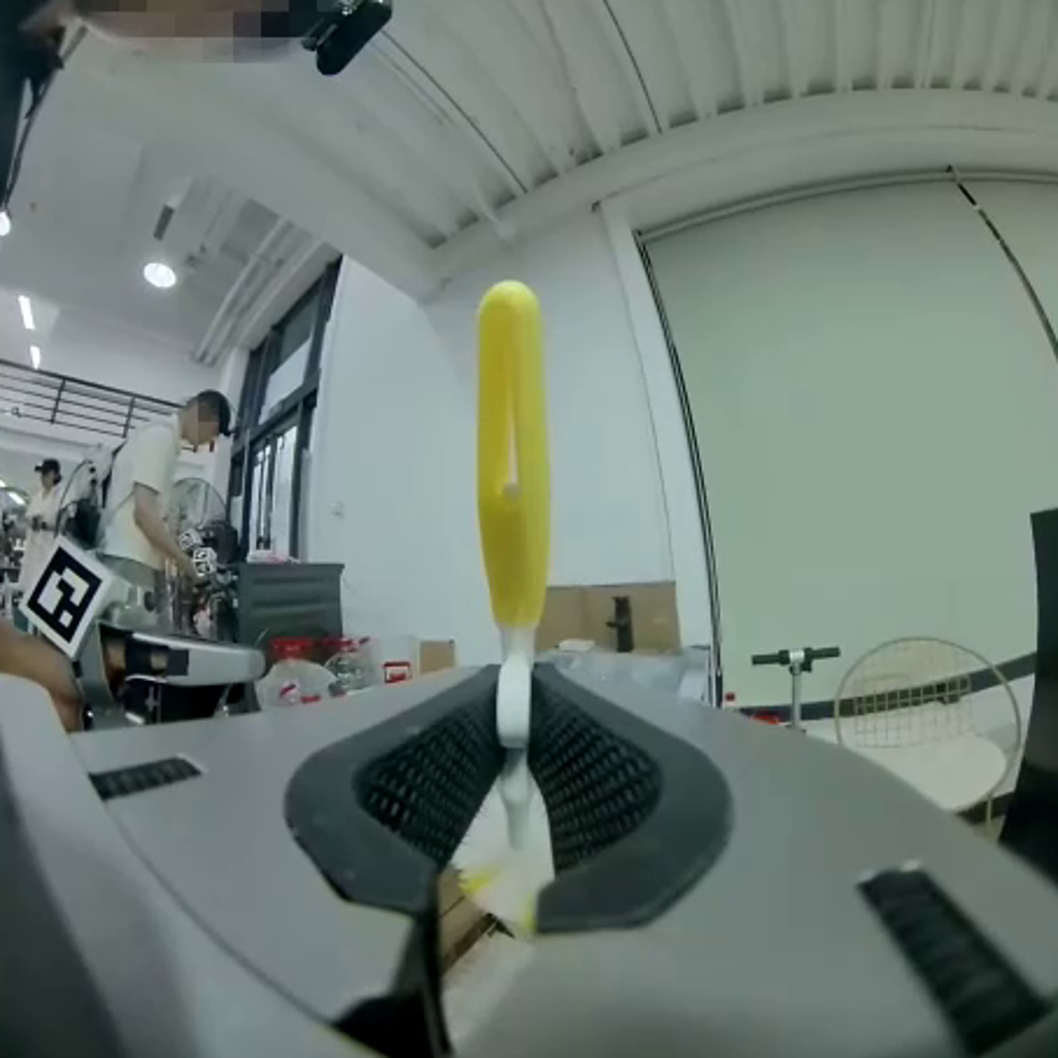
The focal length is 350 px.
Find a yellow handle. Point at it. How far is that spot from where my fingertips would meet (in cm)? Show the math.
Where the fingertips would meet: pixel (501, 660), depth ≈ 10.7 cm
Yellow handle: pixel (523, 569), depth ≈ 9.6 cm
Ahead = object depth − fingertip depth = 9.6 − 10.7 = -1.1 cm
Right of the fingertips ≈ 0.7 cm
Down from the fingertips ≈ -3.2 cm
Straight-line distance = √(ahead² + right² + down²) = √((-1.1)² + 0.7² + (-3.2)²) = 3.5 cm
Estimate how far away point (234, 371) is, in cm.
453.1
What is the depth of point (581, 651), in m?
1.038
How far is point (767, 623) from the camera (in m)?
1.045
